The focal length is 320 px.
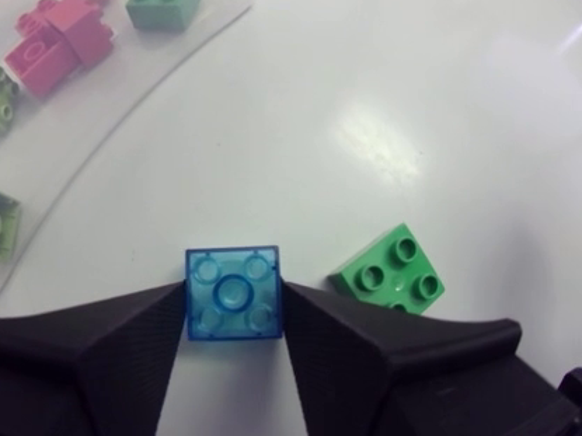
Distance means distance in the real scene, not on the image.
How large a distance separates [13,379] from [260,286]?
0.072 metres

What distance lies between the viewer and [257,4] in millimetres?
154

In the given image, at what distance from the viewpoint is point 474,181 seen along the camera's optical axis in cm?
14.3

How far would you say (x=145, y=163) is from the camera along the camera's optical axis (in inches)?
4.92

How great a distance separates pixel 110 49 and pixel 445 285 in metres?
0.205

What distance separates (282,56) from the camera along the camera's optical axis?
14.6cm

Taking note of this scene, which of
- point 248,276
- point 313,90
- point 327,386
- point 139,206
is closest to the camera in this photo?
point 327,386

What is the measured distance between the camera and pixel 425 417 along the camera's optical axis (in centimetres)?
4.0

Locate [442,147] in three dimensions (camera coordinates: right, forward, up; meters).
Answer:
(0.077, 0.145, 0.034)

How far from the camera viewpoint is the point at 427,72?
15.6 cm

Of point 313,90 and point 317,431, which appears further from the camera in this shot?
point 313,90

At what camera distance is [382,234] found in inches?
4.74

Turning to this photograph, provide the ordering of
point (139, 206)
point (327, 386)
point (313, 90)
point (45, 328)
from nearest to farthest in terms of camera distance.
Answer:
point (45, 328) → point (327, 386) → point (139, 206) → point (313, 90)

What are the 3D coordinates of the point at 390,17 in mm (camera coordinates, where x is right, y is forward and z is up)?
(68, 164, 122)

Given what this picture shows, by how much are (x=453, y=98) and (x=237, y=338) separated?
162 mm

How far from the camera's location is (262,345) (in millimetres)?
115

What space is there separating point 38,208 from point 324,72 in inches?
6.07

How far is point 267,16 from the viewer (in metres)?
0.153

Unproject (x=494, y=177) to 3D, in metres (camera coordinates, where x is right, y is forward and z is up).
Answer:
(0.112, 0.146, 0.020)

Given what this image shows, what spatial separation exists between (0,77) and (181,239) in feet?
0.442

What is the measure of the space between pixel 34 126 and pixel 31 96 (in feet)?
0.079

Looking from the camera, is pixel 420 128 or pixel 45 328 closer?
pixel 45 328

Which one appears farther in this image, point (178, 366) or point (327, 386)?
point (178, 366)
